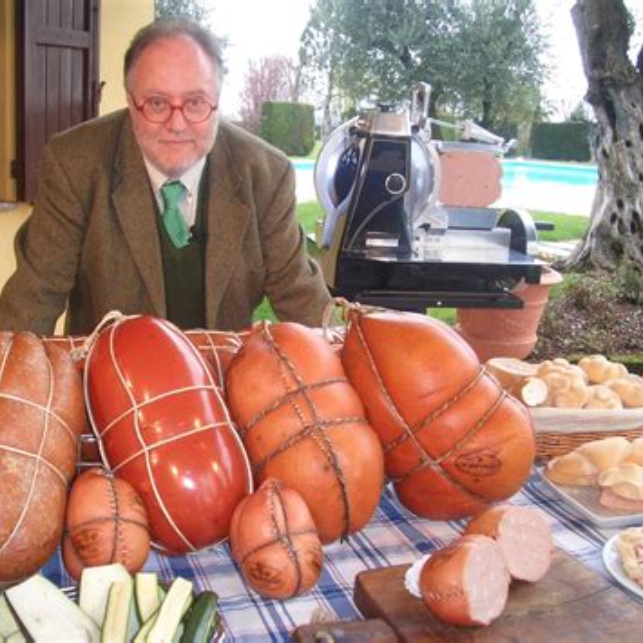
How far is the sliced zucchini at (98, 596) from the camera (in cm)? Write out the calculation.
Opposite edges: (120, 564), (85, 613)
Physical size ≈ 6.5 cm
Size in the image = √((120 − 85)² + (613 − 564)²) = 60 px
Focal length ≈ 840 px
Depth = focal length × physical size / size in the image = 840 × 6.5 / 60 = 91.0 cm
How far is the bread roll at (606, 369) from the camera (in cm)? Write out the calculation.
Opposite edges: (579, 368), (626, 368)
Physical size ≈ 9.0 cm
Size in the image = 626 − 579 = 47 px
Depth = focal length × physical size / size in the image = 840 × 9.0 / 47 = 160.9 cm
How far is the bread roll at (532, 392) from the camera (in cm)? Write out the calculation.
Opposite edges: (534, 377), (534, 407)
Physical size ≈ 5.2 cm
Size in the image = 407 − 377 = 30 px
Depth = focal length × physical size / size in the image = 840 × 5.2 / 30 = 145.6 cm
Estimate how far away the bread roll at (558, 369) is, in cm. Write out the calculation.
Opposite edges: (537, 368), (586, 374)
Physical size ≈ 9.2 cm
Size in the image = √((586 − 537)² + (374 − 368)²) = 49 px
Depth = focal length × physical size / size in the image = 840 × 9.2 / 49 = 157.7 cm
